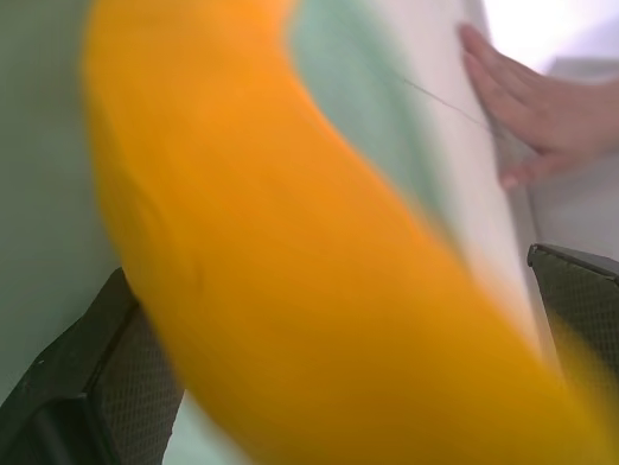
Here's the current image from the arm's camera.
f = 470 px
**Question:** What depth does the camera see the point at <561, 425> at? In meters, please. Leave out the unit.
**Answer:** 0.063

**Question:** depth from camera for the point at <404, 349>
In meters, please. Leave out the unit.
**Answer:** 0.069

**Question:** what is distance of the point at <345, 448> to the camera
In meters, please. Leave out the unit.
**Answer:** 0.069

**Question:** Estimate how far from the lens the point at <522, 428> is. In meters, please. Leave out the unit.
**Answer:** 0.063

